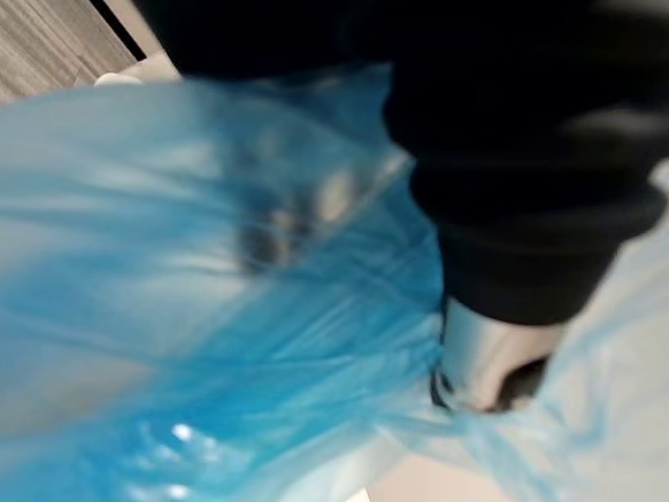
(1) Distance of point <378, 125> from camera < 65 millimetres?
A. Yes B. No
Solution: B
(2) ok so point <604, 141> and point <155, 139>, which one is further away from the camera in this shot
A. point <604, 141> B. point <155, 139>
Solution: B
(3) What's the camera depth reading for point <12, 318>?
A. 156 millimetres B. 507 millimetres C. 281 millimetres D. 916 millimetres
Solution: A
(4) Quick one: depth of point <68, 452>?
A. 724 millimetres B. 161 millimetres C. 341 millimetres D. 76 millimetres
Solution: B
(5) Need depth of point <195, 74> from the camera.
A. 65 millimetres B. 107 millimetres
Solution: B
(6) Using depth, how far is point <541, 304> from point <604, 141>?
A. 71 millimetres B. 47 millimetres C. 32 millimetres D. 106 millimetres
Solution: B
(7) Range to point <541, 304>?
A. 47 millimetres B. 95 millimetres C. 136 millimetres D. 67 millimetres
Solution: B
